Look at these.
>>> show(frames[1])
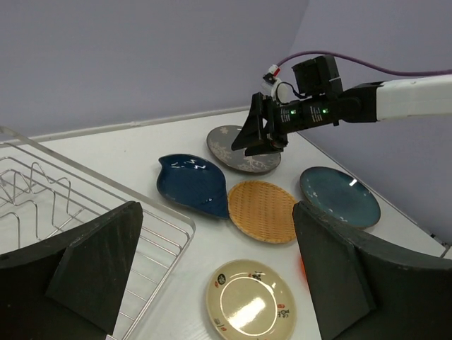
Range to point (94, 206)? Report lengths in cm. about 52.0 cm
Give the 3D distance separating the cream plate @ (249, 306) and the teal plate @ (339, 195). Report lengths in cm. about 40.6 cm
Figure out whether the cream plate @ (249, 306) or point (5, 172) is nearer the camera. the cream plate @ (249, 306)
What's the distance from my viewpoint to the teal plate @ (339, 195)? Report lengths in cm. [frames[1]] about 71.8 cm
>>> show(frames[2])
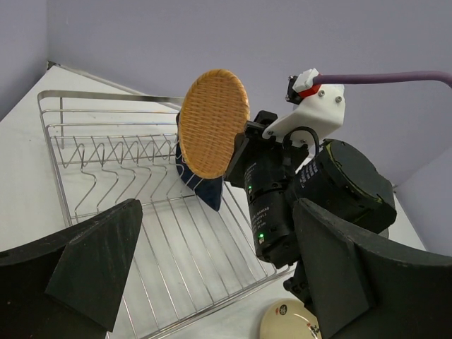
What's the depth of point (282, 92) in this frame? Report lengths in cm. about 74.6 cm
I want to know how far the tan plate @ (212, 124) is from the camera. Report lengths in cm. about 43.6 cm
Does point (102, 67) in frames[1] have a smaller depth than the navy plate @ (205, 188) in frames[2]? no
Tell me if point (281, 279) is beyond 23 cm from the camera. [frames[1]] yes
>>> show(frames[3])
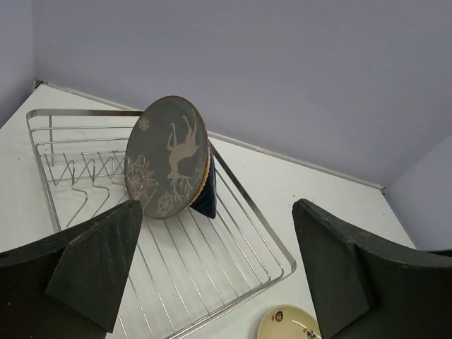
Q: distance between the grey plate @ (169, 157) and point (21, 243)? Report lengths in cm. about 24.8 cm
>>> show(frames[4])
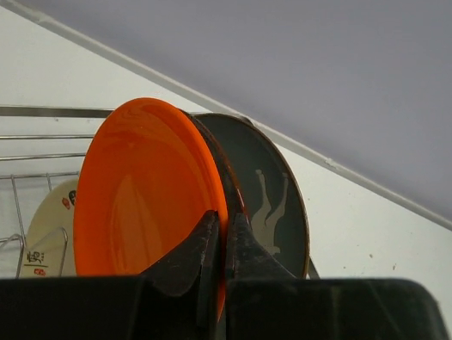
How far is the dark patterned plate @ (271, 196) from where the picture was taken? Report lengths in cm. about 26.0 cm
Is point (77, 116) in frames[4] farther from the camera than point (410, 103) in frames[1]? no
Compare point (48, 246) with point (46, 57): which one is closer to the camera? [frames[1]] point (48, 246)
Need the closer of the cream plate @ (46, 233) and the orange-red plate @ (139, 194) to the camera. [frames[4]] the orange-red plate
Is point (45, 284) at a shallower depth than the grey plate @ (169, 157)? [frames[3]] yes
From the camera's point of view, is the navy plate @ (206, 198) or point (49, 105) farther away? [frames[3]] point (49, 105)
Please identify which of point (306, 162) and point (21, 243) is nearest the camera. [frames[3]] point (21, 243)
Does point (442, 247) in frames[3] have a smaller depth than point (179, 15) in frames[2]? no
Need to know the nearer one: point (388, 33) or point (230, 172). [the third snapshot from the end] point (230, 172)
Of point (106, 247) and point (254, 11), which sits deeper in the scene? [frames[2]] point (254, 11)
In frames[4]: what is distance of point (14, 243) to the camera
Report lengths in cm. about 32.2 cm
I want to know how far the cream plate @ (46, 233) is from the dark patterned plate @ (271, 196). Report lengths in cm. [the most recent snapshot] about 19.5 cm
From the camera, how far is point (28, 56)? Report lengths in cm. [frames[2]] about 57.2 cm
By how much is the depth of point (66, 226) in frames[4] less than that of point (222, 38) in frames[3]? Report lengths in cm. 35.1 cm
